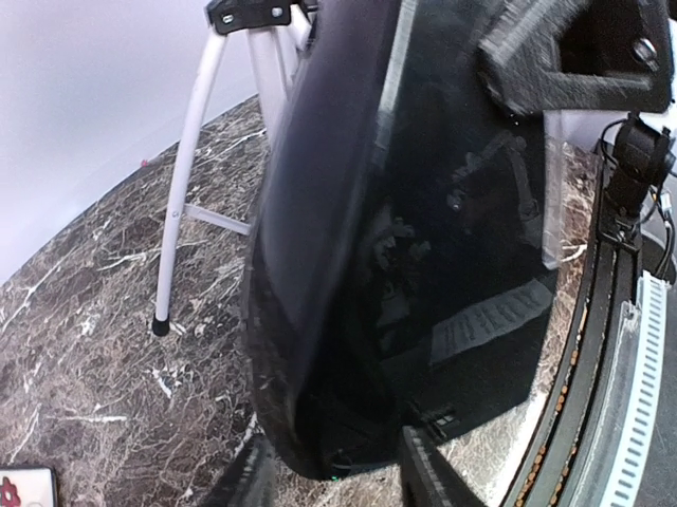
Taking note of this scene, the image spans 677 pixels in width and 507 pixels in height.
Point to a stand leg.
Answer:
(181,182)

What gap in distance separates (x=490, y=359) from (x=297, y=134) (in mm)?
89

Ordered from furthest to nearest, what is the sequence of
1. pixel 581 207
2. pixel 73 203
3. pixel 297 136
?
pixel 73 203
pixel 581 207
pixel 297 136

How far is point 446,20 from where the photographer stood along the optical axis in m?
0.065

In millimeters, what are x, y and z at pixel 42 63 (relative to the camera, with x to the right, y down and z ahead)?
(-449, -299, 388)

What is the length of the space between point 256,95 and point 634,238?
0.765 m

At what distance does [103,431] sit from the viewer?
0.284 metres

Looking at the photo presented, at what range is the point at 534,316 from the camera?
0.106 m

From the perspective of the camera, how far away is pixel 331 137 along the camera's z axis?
0.263 feet

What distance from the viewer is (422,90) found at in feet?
0.227

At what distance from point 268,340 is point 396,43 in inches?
3.24

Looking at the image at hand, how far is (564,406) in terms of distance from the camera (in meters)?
0.266

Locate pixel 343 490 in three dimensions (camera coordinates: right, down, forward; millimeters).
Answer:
(11, 187, 247)

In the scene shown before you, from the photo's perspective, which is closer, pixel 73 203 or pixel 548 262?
pixel 548 262

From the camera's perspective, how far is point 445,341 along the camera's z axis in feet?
0.311

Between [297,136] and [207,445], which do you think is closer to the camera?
[297,136]

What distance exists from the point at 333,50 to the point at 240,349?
31.1 centimetres

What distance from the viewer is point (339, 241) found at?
0.078 meters
